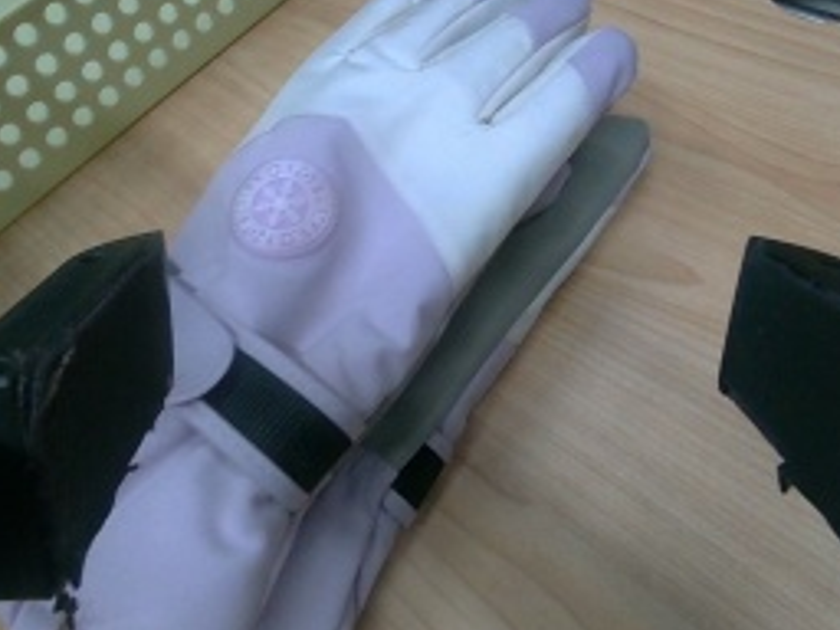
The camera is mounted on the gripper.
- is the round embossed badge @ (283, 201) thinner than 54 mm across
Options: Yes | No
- Yes
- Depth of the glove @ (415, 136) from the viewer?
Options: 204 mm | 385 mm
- 204 mm
